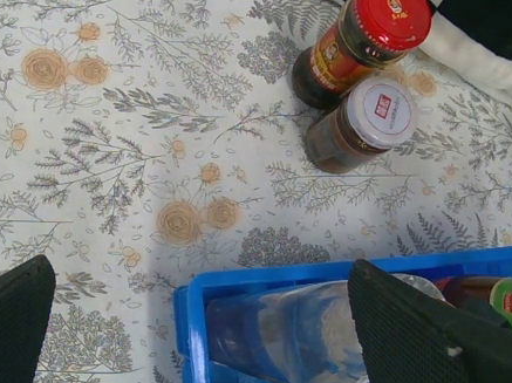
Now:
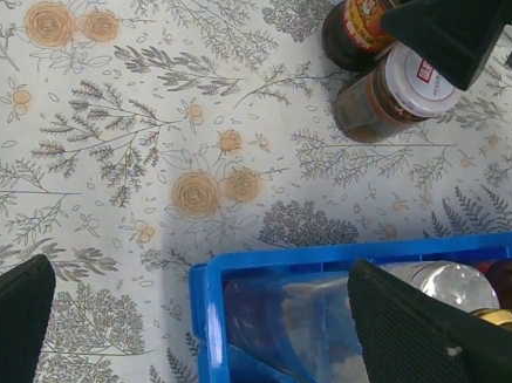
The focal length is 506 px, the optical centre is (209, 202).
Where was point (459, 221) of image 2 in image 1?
[423, 245]
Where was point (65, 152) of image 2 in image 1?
[58, 185]
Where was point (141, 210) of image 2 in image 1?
[128, 237]
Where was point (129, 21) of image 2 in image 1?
[117, 66]
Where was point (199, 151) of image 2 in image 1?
[182, 183]
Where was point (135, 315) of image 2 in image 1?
[123, 335]
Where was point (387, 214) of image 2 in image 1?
[356, 239]
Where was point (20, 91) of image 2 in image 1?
[17, 129]
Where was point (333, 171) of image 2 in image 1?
[305, 200]
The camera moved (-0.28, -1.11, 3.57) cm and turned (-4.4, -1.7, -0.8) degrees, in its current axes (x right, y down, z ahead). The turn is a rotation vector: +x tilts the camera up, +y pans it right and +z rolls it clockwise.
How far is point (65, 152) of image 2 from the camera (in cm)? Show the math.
Match in image 1: (58, 185)
Lens distortion: small
Corrected for the turn = (58, 185) rotated by (4.4, 1.7, 0.8) degrees = (74, 144)
Disparity in x = 74 - 65 = 9 px, too small to triangulate
Estimated depth: about 39.4 cm
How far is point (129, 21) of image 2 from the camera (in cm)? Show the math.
Match in image 1: (117, 66)
Lens distortion: small
Corrected for the turn = (117, 66) rotated by (4.4, 1.7, 0.8) degrees = (133, 23)
Disparity in x = 133 - 129 = 4 px, too small to triangulate
Estimated depth: about 42.2 cm
